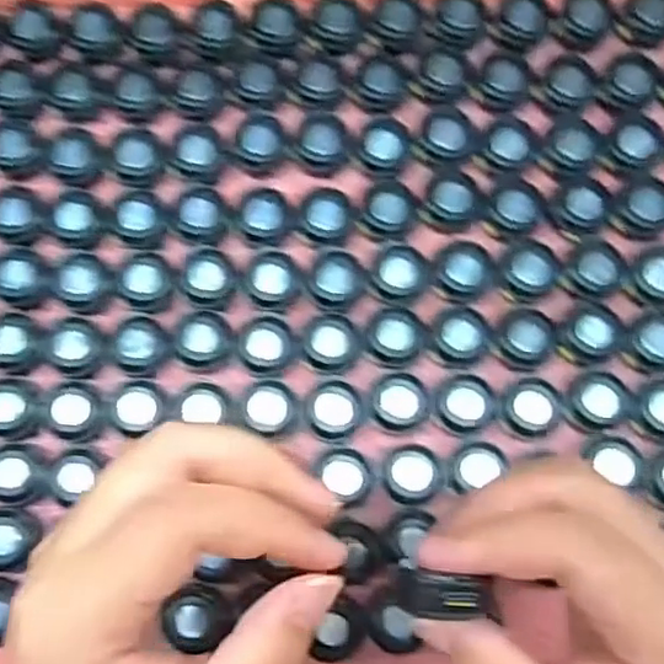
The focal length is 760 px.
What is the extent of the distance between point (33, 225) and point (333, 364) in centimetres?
16.4

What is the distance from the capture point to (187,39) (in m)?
0.394

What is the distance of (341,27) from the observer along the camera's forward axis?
1.292ft

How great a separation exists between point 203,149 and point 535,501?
250 mm

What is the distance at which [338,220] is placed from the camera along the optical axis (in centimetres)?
37.2

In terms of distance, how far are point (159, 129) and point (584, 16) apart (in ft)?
0.718

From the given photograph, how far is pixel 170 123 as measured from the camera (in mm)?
393

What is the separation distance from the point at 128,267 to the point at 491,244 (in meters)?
0.175

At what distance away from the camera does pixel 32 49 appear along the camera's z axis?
0.401 m

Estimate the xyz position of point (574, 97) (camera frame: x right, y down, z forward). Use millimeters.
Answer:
(119, -114, 380)

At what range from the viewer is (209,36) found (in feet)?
1.290

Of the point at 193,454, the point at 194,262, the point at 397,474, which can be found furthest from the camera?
the point at 194,262

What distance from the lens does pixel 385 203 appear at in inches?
14.70

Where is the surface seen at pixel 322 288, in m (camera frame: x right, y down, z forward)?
(-0.004, -0.020, 0.365)

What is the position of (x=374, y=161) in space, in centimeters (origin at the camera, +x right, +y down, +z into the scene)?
(2.1, -8.2, 37.7)

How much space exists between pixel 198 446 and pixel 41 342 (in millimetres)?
200

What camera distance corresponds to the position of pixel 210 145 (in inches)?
14.90

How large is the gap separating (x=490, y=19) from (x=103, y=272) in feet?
0.749

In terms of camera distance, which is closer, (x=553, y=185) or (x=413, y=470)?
(x=413, y=470)

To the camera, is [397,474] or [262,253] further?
[262,253]

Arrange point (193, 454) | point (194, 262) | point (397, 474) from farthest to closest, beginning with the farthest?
point (194, 262) → point (397, 474) → point (193, 454)

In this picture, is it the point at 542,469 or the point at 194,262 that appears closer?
the point at 542,469

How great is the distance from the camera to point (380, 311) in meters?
0.361
